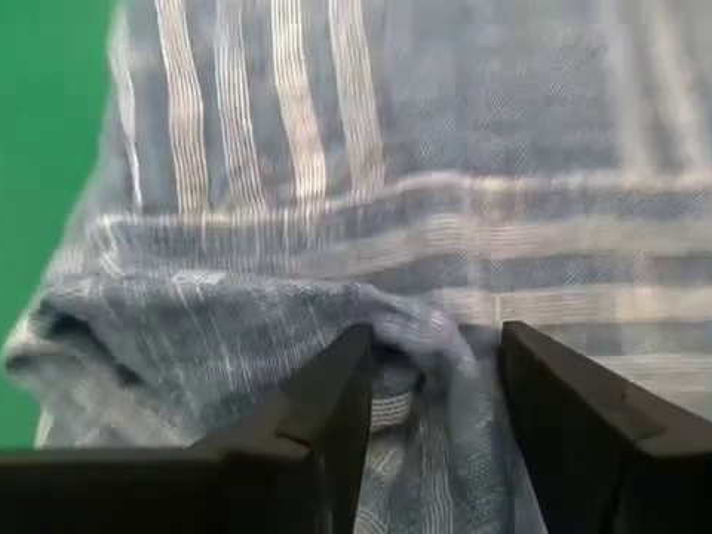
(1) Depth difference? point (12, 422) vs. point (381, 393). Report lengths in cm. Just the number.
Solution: 5.0
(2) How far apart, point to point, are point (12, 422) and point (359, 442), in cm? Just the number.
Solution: 13.4
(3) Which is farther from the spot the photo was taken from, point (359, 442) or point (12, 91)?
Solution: point (12, 91)
